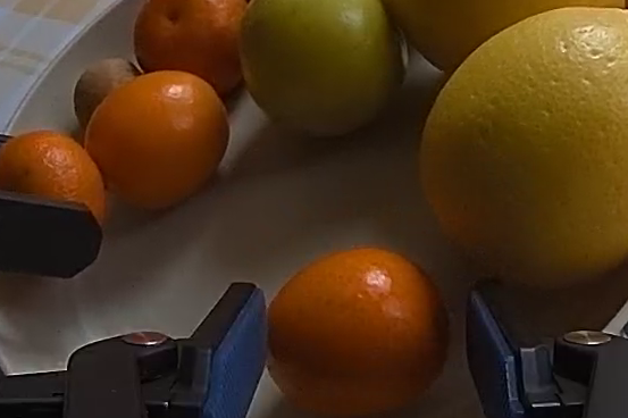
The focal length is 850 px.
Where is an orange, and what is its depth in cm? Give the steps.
Pixel: (358, 329)
Endpoints: (358, 249), (358, 416)
Apparent size = 416 - 249 = 167 px
Real size ≈ 2.8 cm
Distance = focal length · real size / apparent size = 850 · 2.8 / 167 = 14.3 cm
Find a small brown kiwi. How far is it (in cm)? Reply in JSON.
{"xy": [99, 78], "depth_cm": 24.8}
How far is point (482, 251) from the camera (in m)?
0.168
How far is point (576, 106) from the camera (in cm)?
15.5
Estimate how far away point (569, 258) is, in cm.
15.9
